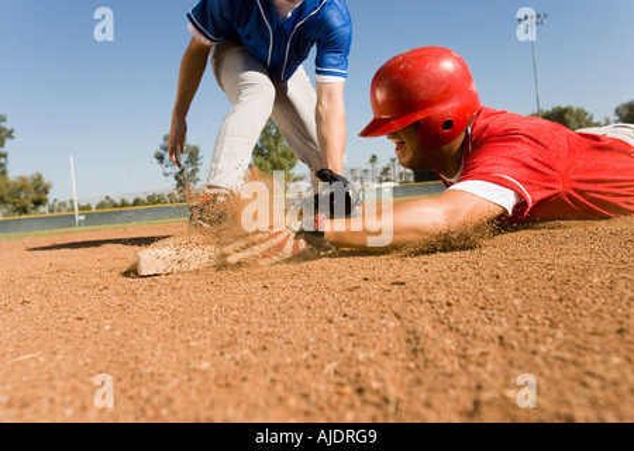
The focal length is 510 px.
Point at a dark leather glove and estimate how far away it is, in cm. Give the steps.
Position in the image: (336, 196)
Edges: (317, 171), (350, 216)
Span in the image = sqrt((350 - 317)^2 + (216 - 171)^2) = 56 px
Actual span: about 15.3 cm
Depth = focal length * actual span / span in the image = 510 * 15.3 / 56 = 139.3 cm
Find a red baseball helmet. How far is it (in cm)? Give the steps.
Position in the image: (424, 96)
Edges: (372, 104), (475, 86)
Span in the image = sqrt((475 - 372)^2 + (104 - 86)^2) = 105 px
Actual span: about 28.9 cm
Depth = focal length * actual span / span in the image = 510 * 28.9 / 105 = 140.4 cm
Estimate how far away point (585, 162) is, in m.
1.463
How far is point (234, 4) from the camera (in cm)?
157.9
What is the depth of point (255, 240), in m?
1.277
